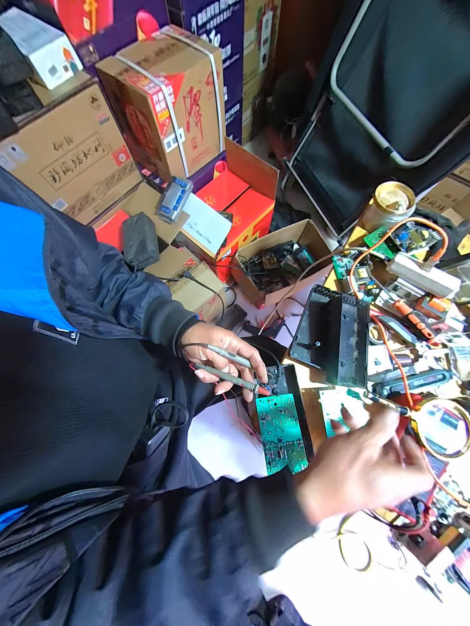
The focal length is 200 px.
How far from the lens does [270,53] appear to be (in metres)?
0.98

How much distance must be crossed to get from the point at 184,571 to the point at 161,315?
0.930 ft

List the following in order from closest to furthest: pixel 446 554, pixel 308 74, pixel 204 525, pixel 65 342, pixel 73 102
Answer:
pixel 204 525
pixel 65 342
pixel 446 554
pixel 73 102
pixel 308 74

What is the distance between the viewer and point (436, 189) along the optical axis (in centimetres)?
92.1

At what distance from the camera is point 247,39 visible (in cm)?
87.6

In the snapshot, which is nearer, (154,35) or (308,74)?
(154,35)

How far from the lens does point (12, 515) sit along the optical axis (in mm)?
170

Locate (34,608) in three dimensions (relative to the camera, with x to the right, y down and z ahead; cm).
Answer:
(-15.1, 22.5, 15.4)

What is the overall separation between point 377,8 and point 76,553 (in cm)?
132.3

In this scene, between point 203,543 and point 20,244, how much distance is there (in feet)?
1.07

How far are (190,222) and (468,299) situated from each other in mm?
831

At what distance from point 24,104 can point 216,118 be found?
0.54m

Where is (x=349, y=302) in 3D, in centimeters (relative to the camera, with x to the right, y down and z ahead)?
(23.2, -2.1, 41.1)

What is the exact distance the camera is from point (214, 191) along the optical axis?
2.943 feet

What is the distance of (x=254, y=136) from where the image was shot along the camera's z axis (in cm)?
128.9

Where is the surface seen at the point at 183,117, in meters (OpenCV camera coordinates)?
(-0.163, -0.623, 0.664)

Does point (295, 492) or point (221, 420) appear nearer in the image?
point (295, 492)

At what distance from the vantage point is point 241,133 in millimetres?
1140

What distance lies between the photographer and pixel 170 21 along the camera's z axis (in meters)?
0.64

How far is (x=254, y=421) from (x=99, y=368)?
0.920 ft

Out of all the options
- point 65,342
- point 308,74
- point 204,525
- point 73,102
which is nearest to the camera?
point 204,525

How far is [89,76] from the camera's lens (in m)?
0.57

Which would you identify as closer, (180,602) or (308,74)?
(180,602)
